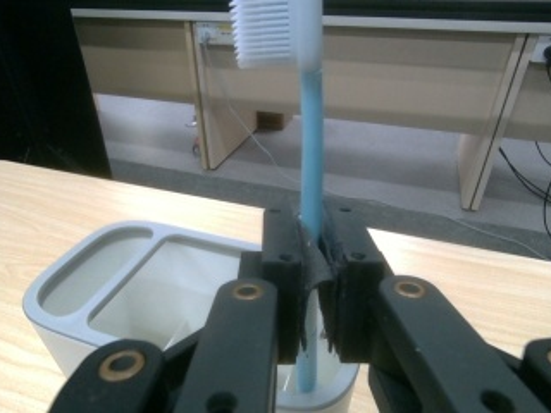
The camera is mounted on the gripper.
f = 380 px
Distance from the surface at (247, 74) to the light-blue toothbrush located at (309, 155)? Round it. Write numbers in words.
five feet
Distance from the surface at (102, 90) to the surface at (284, 78)? Round it. Write numbers in words.
three feet
Distance from the surface at (253, 76) to the surface at (407, 210)? Round it. Write numbers in words.
three feet
Distance from the surface at (503, 50) to the surface at (493, 274)? Round it. Write numbers in words.
four feet
Does the surface at (102, 90) lie beyond 3 feet of the camera? Yes or no?
yes
